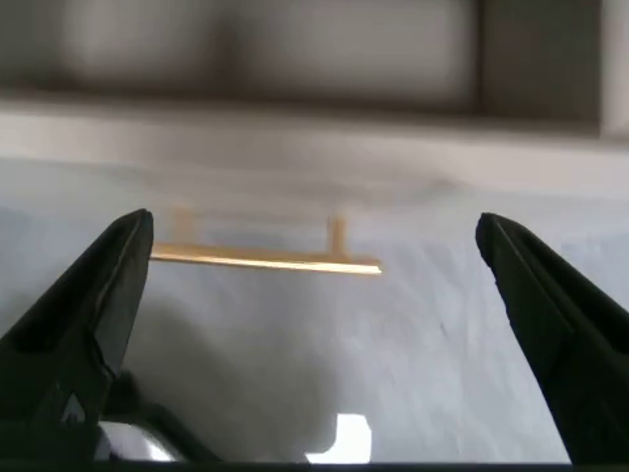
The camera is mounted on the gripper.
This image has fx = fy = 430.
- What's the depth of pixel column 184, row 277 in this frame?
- 65.4 cm.
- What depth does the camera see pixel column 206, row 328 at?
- 64.7 cm.
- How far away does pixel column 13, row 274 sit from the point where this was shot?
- 65.4 cm.
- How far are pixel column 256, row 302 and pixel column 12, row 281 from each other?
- 39.9 cm.
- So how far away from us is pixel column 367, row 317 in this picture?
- 65.4 cm.
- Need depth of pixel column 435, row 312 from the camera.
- 65.8 cm.
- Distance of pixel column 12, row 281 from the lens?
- 65.3 cm.
